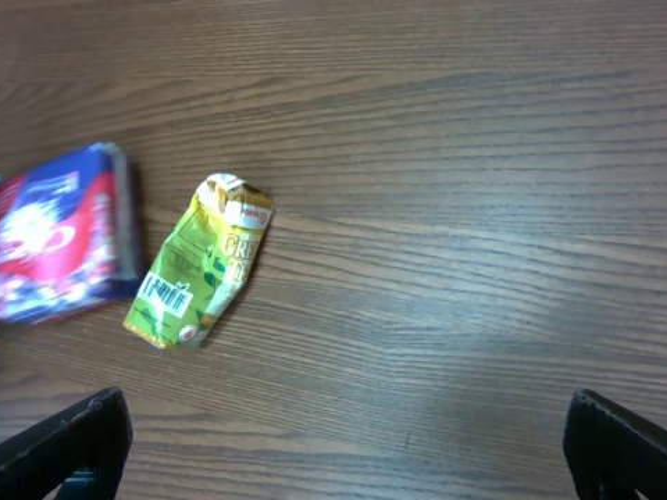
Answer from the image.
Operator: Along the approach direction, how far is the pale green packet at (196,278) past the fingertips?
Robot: Roughly 0.220m ahead of the tips.
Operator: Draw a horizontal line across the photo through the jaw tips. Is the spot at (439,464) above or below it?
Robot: The spot at (439,464) appears below the jaw tips in the photo.
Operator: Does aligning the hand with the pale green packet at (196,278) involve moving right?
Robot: No
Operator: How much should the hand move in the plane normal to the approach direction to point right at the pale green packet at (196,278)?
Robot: Move 0.111m to the left and 0.088m down.
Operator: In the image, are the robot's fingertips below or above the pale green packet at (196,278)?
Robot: In the image, the robot's fingertips are below the pale green packet at (196,278).
